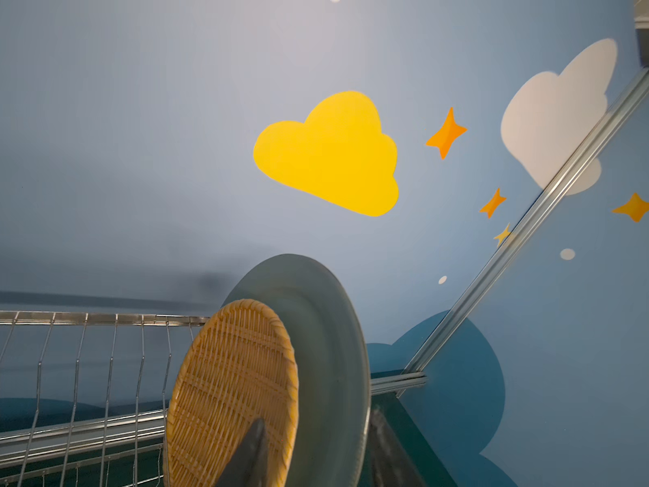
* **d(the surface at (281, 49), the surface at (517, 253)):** 29.9 inches
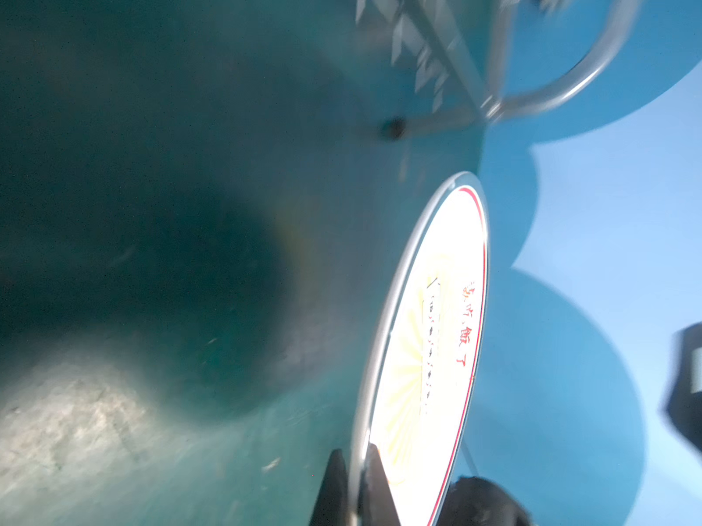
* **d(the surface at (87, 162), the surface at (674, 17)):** 29.0 inches
